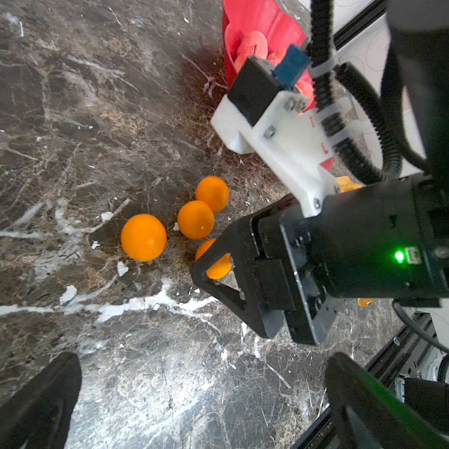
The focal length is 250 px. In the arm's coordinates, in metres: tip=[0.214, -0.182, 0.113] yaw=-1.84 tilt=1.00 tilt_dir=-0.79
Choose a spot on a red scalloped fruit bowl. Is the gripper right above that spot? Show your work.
Red scalloped fruit bowl: pixel (249, 16)
Where the gripper would land: (110, 347)
Error right in the image ≈ 0.133 m
Error up in the image ≈ 0.388 m
Image right, in the arm's axes = (cos(yaw), sin(yaw)) = (cos(-1.84), sin(-1.84)) = (-0.266, -0.964)
Image up, in the arm's axes = (-sin(yaw), cos(yaw)) = (0.964, -0.266)
Move = error right × image right + error up × image up = 0.133 × (-0.266, -0.964) + 0.388 × (0.964, -0.266) = (0.339, -0.231) m
Goal = tip + move = (0.214, -0.182) + (0.339, -0.231) = (0.553, -0.413) m
Distance to move = √(0.339² + (-0.231)²) = 0.410 m
Lined up (within 0.02 m)? 0.410 ≥ 0.02, so no
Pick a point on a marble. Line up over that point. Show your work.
Marble: pixel (29, 128)
Where the gripper would land: (110, 347)
Error right in the image ≈ -0.073 m
Error up in the image ≈ 0.134 m
Image right, in the arm's axes = (cos(yaw), sin(yaw)) = (cos(-1.84), sin(-1.84)) = (-0.266, -0.964)
Image up, in the arm's axes = (-sin(yaw), cos(yaw)) = (0.964, -0.266)
Move = error right × image right + error up × image up = -0.073 × (-0.266, -0.964) + 0.134 × (0.964, -0.266) = (0.149, 0.035) m
Goal = tip + move = (0.214, -0.182) + (0.149, 0.035) = (0.363, -0.147) m
Distance to move = √(0.149² + 0.035²) = 0.153 m
Lined up before the move (within 0.02 m)? 0.153 ≥ 0.02, so no
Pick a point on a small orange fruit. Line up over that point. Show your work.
Small orange fruit: pixel (144, 231)
Where the gripper would land: (110, 347)
Error right in the image ≈ 0.006 m
Error up in the image ≈ 0.071 m
Image right, in the arm's axes = (cos(yaw), sin(yaw)) = (cos(-1.84), sin(-1.84)) = (-0.266, -0.964)
Image up, in the arm's axes = (-sin(yaw), cos(yaw)) = (0.964, -0.266)
Move = error right × image right + error up × image up = 0.006 × (-0.266, -0.964) + 0.071 × (0.964, -0.266) = (0.067, -0.025) m
Goal = tip + move = (0.214, -0.182) + (0.067, -0.025) = (0.281, -0.207) m
Distance to move = √(0.067² + (-0.025)²) = 0.072 m
Lined up before the move (within 0.02 m)? 0.072 ≥ 0.02, so no
